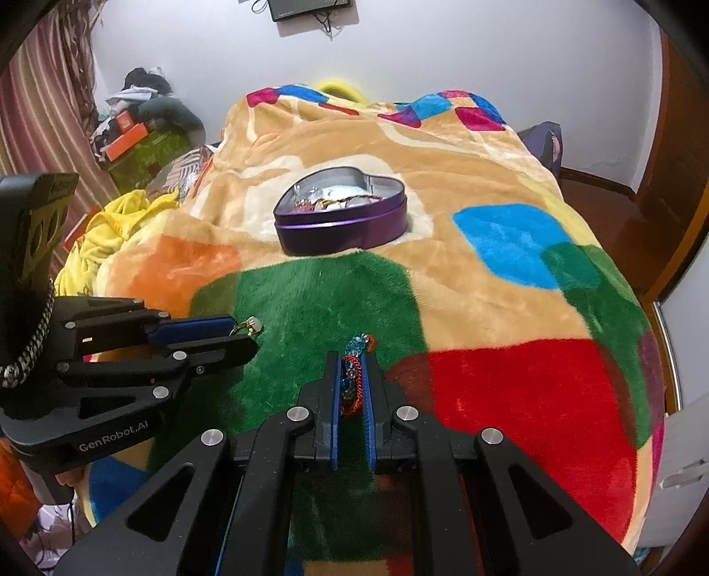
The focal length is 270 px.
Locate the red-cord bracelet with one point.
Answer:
(352, 380)

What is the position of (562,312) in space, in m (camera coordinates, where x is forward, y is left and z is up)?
(0.124, -0.127, -0.011)

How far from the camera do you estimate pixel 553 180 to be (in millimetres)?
370

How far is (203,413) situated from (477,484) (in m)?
0.132

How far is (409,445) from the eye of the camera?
70 millimetres

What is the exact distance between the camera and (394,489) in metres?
0.091

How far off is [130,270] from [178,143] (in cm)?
176.8

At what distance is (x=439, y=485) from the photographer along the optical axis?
5.0 centimetres

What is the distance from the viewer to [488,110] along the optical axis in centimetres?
50.9

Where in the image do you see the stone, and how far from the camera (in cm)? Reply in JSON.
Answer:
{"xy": [253, 325], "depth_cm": 15.9}

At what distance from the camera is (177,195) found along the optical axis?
61.3 cm

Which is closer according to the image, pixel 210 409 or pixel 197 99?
pixel 210 409

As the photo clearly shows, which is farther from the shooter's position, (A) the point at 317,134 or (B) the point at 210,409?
(A) the point at 317,134

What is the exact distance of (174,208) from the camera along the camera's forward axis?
1.765ft

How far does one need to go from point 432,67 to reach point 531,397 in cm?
147.6

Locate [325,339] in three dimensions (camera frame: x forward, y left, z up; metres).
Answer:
(0.146, 0.011, -0.025)

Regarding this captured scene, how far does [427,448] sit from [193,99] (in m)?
1.973

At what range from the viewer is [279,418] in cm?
7.6

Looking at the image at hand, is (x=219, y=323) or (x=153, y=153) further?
(x=153, y=153)
